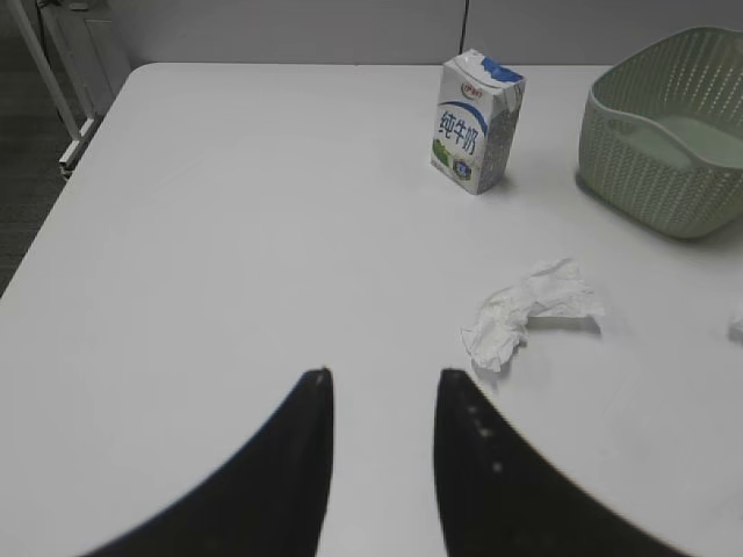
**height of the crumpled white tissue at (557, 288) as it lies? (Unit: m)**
0.022 m.

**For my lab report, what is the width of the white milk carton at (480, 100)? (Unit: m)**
0.070 m.

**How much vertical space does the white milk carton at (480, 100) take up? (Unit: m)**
0.109 m.

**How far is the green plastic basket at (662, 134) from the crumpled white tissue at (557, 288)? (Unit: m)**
0.140 m.

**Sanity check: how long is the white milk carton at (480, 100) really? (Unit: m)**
0.112 m.

